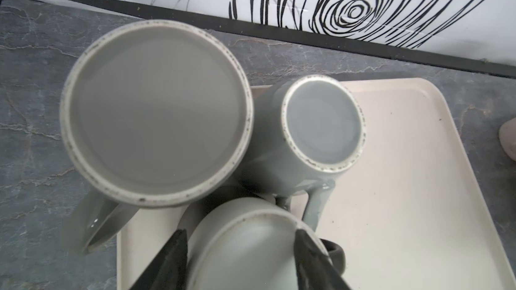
To reach the mug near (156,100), the tray near (407,217) would have to move horizontally in the image, toward the left.
Pushing the mug to the tray near (407,217) moves it, in depth from the camera, farther
